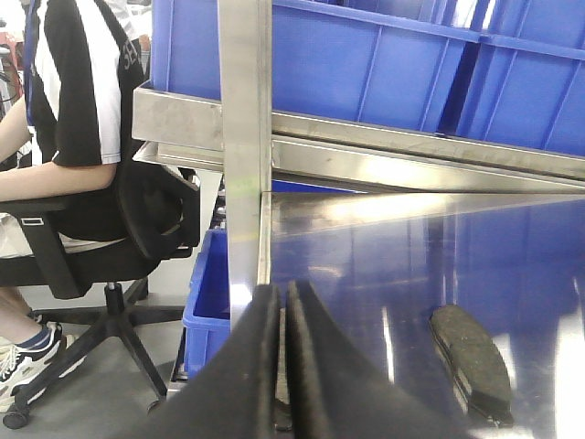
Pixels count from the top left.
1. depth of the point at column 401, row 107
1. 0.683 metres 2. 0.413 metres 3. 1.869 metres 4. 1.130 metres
1
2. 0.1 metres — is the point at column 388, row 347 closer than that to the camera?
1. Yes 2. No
2
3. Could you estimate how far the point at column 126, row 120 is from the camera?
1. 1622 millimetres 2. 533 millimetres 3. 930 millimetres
3
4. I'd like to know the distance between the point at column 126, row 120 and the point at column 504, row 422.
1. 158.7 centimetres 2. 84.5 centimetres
2
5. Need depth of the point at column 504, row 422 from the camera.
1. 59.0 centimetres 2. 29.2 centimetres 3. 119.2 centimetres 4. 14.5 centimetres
2
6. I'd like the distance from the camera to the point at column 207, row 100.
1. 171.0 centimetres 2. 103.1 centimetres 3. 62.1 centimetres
3
